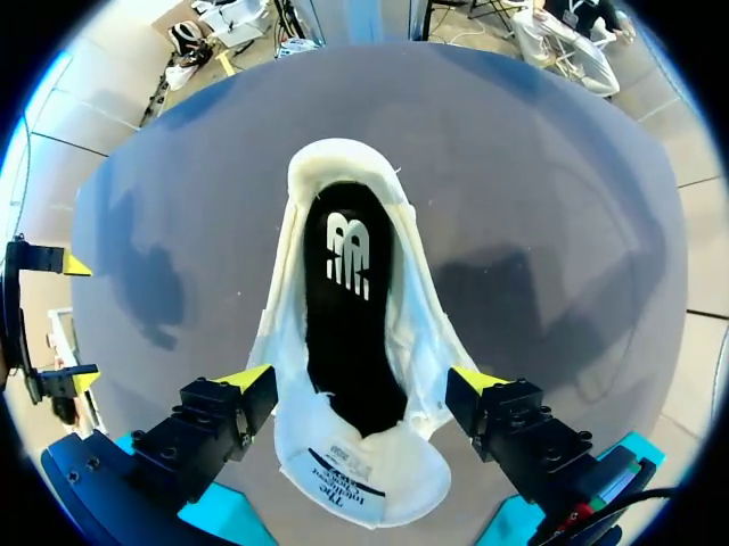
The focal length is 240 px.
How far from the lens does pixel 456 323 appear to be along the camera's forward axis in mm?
198

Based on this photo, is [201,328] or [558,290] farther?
[201,328]

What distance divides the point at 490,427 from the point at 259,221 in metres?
0.233

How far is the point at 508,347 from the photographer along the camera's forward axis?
19.3 cm

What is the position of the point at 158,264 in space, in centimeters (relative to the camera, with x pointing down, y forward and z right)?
(-1.8, 22.9, -26.5)

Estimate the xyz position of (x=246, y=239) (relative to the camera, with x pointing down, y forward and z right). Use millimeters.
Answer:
(-38, 215, -114)

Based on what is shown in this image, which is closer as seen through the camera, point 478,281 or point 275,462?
point 478,281

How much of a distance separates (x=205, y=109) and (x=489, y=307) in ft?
1.391

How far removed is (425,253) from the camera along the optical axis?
0.199 m

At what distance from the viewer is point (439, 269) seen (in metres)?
0.198

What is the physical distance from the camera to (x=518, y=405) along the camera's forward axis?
0.062 m

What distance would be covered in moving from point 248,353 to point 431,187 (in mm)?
238

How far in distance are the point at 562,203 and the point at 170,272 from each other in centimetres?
45.8

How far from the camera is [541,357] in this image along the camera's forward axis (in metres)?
0.189

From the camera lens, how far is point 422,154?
0.643 feet

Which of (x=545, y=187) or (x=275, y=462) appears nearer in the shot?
(x=545, y=187)

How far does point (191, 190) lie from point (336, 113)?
19.0 cm

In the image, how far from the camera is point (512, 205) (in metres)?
0.189

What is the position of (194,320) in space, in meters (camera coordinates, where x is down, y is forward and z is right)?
(0.048, 0.224, -0.193)

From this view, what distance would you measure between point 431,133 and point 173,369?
1.357 feet

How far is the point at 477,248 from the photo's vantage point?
0.637 ft
